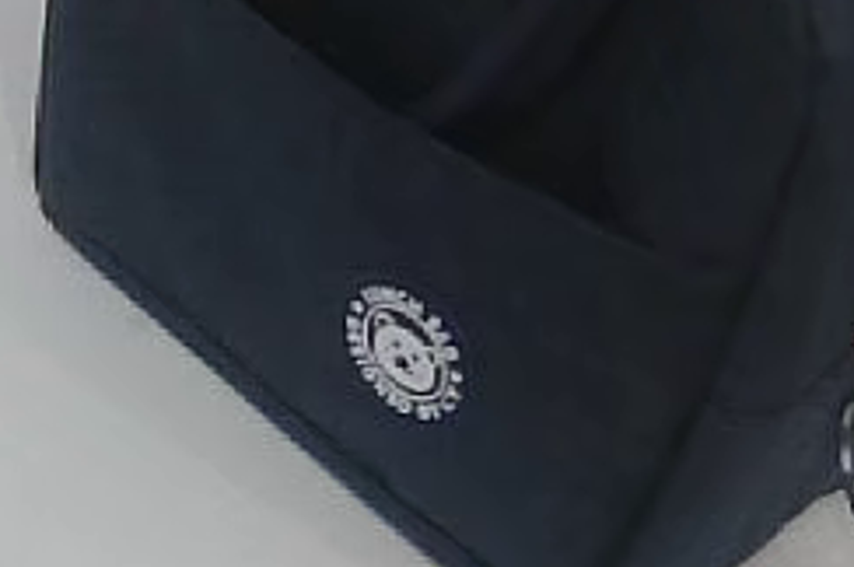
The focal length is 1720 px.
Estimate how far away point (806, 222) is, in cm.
31.0
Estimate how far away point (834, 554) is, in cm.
43.4
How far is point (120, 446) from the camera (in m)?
0.442
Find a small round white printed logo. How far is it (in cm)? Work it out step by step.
Position in the image: (407, 351)
Opposite edges: (358, 291), (451, 414)
Span in pixels = sqrt((451 - 358)^2 + (414 - 291)^2) = 154 px
True span ≈ 3.4 cm
Distance = focal length * true span / span in pixels = 1720 * 3.4 / 154 = 38.0 cm
